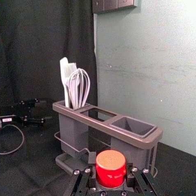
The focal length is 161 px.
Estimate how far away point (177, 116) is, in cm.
73.4
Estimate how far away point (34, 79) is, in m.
0.87
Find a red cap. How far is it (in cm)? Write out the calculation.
Position in the image: (111, 168)
Opposite edges: (95, 169), (126, 169)
Span in the image = 126 − 95 = 31 px
Real span ≈ 2.5 cm
Distance from the camera = focal length × real span / span in the image = 161 × 2.5 / 31 = 13.0 cm
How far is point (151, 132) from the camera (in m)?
0.24
